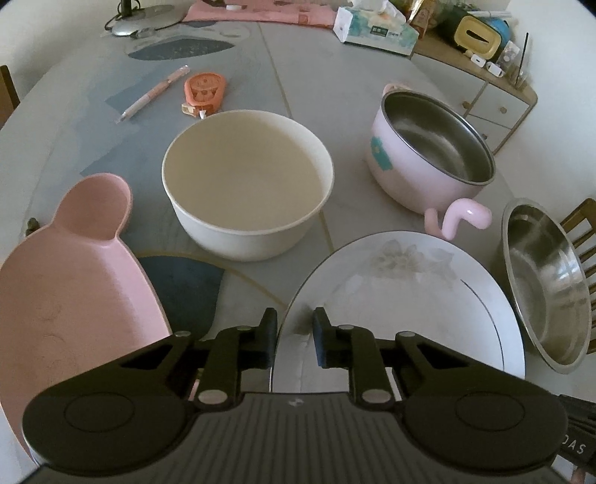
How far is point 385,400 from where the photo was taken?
0.057 metres

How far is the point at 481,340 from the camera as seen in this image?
17.8cm

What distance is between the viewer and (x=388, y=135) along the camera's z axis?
20.0cm

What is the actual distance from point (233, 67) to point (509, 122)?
0.954m

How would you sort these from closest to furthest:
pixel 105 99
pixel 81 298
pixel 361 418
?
pixel 361 418 < pixel 81 298 < pixel 105 99

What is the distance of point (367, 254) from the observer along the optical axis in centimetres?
18.6

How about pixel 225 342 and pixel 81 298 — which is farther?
pixel 81 298

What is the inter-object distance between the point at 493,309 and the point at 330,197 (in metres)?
0.172

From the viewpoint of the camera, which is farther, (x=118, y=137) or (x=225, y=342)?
(x=118, y=137)

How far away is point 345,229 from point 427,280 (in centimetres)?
7.9

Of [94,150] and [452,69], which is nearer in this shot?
[94,150]

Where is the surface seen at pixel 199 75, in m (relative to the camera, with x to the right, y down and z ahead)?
(-0.119, -0.215, 0.285)

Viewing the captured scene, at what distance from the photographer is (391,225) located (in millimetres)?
241

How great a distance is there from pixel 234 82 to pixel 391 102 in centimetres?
20.5

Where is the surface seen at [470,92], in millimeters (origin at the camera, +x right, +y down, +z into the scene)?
(504, -448, 589)

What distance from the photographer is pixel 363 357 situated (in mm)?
79

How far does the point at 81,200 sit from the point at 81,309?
0.083m

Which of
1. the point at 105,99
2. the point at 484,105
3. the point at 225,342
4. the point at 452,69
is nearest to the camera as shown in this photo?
the point at 225,342

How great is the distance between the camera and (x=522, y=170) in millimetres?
760

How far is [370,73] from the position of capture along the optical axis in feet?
1.286

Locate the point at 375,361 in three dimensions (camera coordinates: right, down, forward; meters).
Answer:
(0.024, 0.034, 0.076)

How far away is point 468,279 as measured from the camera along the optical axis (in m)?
0.192

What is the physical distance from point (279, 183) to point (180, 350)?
0.553 feet
